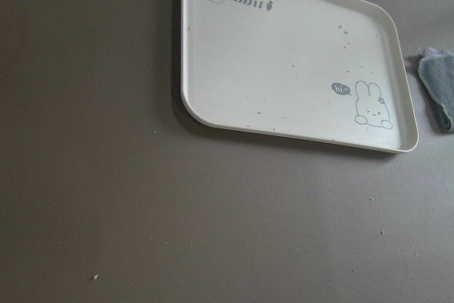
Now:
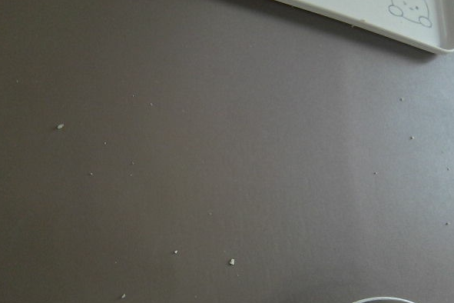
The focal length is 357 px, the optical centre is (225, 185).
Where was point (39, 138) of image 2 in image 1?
[81, 289]
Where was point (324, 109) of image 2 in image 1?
[307, 220]
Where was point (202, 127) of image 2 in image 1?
[209, 255]
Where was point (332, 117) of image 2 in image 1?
[314, 226]
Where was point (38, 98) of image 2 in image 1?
[78, 254]
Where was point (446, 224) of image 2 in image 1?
out of view
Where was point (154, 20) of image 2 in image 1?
[164, 169]
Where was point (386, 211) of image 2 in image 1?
[365, 302]
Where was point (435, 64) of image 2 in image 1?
[398, 160]
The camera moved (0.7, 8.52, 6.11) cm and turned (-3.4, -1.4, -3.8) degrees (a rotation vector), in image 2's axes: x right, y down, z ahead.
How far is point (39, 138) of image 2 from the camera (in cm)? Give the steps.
Match in image 1: (81, 289)
Lens distortion: small
Corrected for the turn = (81, 289) rotated by (3.4, 1.4, 3.8) degrees = (87, 256)
Disparity in y = 256 - 138 = 118 px
Pixels from centre = 256 - 185 = 71 px
Depth = (focal length * move down - pixels from centre * move ahead) / disparity = (357 * 8.52 - 71 * 6.11) / 118 = (3041.64 - 433.81) / 118 = 2607.83 / 118 = 22.1 cm
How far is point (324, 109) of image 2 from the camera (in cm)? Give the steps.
Match in image 1: (307, 220)
Lens distortion: small
Corrected for the turn = (307, 220) rotated by (3.4, 1.4, 3.8) degrees = (314, 205)
Disparity in y = 205 - 109 = 96 px
Pixels from centre = 205 - 185 = 20 px
Depth = (focal length * move down - pixels from centre * move ahead) / disparity = (357 * 8.52 - 20 * 6.11) / 96 = (3041.64 - 122.2) / 96 = 2919.44 / 96 = 30.4 cm
